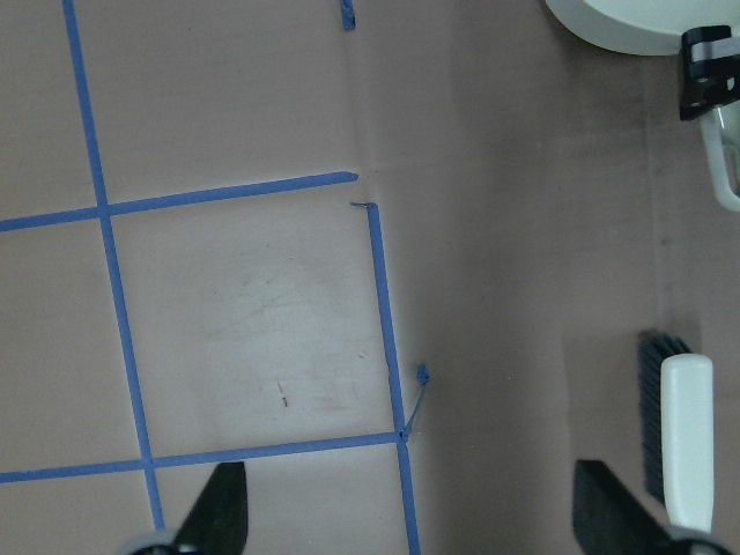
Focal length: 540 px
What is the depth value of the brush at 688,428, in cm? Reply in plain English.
Maybe 42.1 centimeters.
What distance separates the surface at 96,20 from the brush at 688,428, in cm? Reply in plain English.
Around 60.0 centimeters, point to point.
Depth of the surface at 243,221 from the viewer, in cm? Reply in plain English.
The surface at 243,221 sits about 47.8 centimeters away.
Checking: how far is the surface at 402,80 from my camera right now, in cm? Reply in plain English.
Approximately 45.8 centimeters.
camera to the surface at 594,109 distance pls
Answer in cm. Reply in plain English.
Looks like 45.2 centimeters.
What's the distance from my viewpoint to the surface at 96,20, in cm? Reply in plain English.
The depth is 46.6 centimeters.
